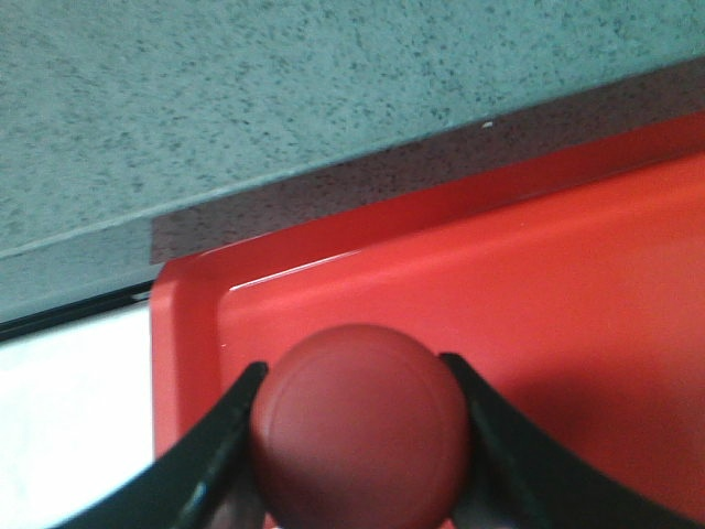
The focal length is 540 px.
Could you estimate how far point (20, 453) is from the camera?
0.295m

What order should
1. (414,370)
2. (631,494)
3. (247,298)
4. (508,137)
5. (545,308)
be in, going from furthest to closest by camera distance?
(247,298) > (545,308) > (508,137) > (414,370) > (631,494)

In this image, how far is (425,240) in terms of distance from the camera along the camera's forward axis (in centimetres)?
28.7

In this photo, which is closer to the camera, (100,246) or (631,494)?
(631,494)

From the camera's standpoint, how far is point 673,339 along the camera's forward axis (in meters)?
0.243

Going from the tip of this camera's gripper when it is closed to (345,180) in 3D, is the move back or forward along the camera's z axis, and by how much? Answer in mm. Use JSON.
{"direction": "forward", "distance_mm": 106}

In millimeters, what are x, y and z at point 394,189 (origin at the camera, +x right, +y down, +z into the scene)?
(20, -27, 236)

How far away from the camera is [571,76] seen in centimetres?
20.5

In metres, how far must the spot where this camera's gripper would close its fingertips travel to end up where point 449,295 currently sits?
0.166

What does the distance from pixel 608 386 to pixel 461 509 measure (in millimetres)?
171

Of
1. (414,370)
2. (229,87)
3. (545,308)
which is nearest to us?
(414,370)

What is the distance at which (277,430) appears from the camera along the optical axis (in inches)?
3.36

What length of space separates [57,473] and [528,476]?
29.1cm

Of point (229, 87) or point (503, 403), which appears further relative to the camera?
point (229, 87)

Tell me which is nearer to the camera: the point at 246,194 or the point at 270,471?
the point at 270,471

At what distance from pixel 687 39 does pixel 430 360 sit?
0.185 meters

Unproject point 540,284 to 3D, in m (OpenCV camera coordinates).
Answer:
(0.094, 0.016, 0.267)

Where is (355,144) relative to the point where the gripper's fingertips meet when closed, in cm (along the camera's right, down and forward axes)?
(-0.1, -7.4, 9.6)

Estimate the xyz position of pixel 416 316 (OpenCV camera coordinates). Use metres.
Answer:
(0.034, 0.033, 0.274)

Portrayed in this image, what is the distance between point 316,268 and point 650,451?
0.573 feet

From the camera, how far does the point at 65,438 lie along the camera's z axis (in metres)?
0.293

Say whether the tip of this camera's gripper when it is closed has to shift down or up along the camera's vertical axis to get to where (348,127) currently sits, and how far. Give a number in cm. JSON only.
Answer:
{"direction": "up", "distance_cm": 8.2}

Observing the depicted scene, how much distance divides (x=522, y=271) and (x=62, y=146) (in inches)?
8.87

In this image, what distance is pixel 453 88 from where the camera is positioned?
0.702 ft

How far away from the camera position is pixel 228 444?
8.2 cm

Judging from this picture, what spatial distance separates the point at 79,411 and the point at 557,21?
0.989 ft

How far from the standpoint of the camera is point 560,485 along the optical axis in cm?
6.9
